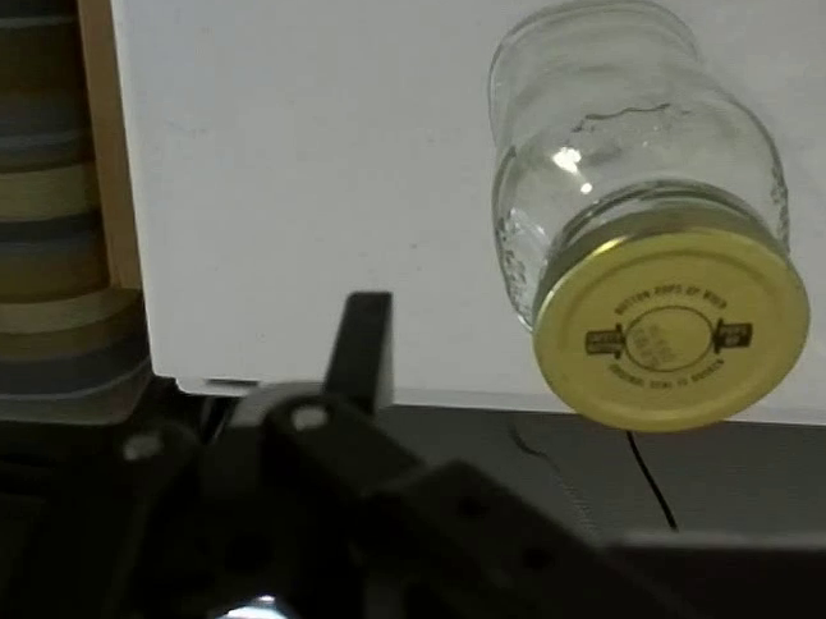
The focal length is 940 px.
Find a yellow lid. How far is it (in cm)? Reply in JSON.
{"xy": [670, 330], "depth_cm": 22.4}
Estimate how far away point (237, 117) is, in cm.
38.7
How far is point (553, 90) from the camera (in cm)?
28.2
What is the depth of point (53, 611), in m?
0.083
